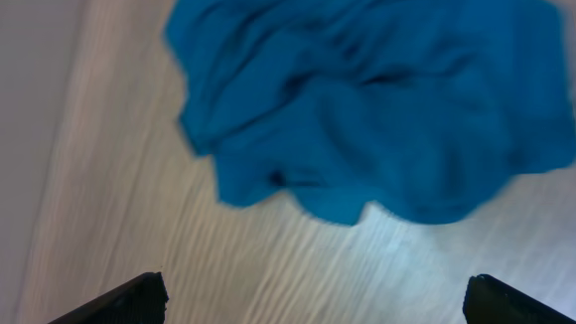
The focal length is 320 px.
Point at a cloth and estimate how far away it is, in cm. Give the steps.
Location: (384, 98)
Edge pixels: (183, 109), (571, 109)
Size in the image = 571 − 183 = 388 px
Physical size ≈ 32.7 cm
Depth = focal length × physical size ÷ size in the image = 320 × 32.7 ÷ 388 = 27.0 cm
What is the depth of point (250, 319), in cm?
33.5
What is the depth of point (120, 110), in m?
0.40
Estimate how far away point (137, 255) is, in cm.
40.1
